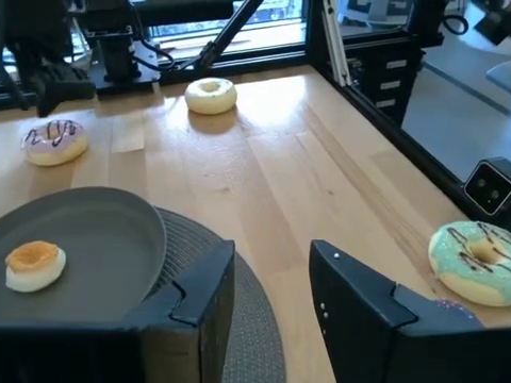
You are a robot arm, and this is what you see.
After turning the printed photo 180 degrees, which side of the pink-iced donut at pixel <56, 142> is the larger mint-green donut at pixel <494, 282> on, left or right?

Left.

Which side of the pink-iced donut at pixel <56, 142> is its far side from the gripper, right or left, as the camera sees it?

Left.

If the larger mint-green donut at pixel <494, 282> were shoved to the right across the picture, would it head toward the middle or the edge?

The edge.

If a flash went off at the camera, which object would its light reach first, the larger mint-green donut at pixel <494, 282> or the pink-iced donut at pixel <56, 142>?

The larger mint-green donut.

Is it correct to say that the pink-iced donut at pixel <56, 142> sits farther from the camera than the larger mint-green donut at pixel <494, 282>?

Yes.

